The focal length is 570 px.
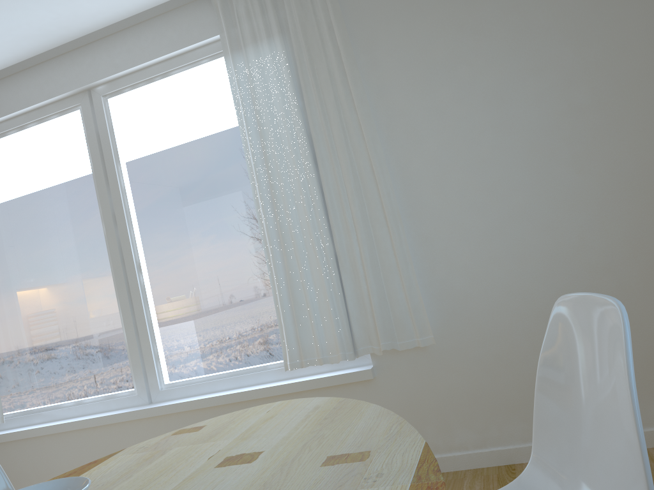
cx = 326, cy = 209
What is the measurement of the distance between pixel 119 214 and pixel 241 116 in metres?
0.98

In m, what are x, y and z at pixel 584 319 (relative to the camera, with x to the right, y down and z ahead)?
(0.56, 0.24, 1.22)

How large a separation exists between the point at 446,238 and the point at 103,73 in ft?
7.25

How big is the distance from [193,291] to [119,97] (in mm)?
1265

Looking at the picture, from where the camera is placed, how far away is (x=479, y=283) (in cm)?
269

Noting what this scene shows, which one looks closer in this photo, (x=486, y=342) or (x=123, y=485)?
(x=123, y=485)

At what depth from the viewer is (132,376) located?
332cm

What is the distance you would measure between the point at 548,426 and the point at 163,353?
8.12 feet

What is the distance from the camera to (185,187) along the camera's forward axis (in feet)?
10.7

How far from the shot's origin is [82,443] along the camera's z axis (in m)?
3.32

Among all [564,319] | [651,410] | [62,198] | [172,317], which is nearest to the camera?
[564,319]

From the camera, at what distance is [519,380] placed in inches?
103

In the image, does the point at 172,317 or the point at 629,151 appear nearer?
the point at 629,151

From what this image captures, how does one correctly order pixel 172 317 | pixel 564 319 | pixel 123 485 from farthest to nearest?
pixel 172 317 > pixel 564 319 > pixel 123 485

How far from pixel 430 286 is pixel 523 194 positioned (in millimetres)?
621

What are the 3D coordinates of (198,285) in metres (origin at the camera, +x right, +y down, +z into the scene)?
(-0.74, 0.44, 3.23)

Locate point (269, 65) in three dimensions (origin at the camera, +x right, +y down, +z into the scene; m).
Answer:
(-0.30, -0.75, 2.96)

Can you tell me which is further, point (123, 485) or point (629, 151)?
point (629, 151)

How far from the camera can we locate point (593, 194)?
8.37 feet

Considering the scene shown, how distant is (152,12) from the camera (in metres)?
3.25

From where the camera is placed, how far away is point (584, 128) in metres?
2.57

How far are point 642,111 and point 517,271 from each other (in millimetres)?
891

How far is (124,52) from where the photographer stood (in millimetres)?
3312
